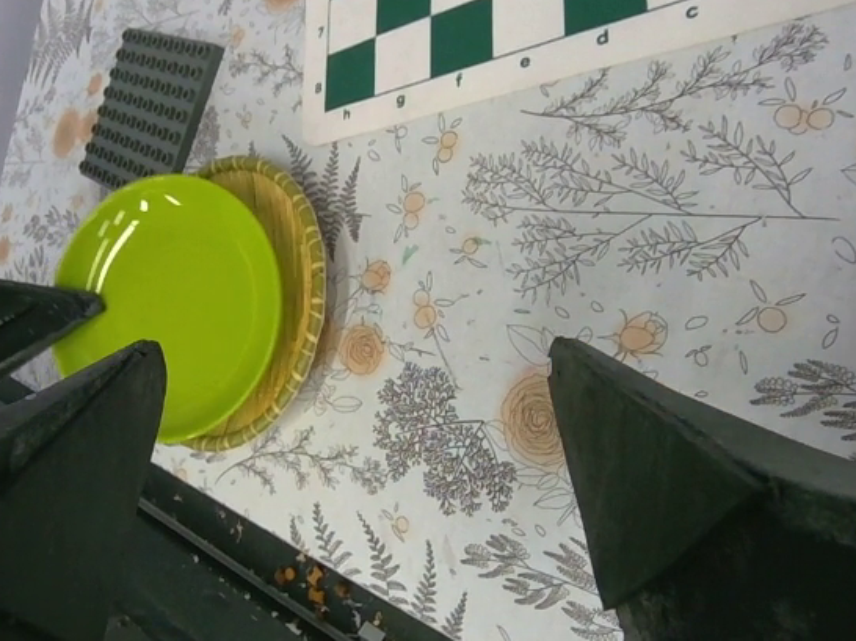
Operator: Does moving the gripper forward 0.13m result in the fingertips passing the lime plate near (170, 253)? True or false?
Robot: False.
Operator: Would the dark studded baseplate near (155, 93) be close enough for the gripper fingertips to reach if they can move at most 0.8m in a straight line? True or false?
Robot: True.
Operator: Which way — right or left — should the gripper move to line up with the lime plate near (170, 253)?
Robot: left
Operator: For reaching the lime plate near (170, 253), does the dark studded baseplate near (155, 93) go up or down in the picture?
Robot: down
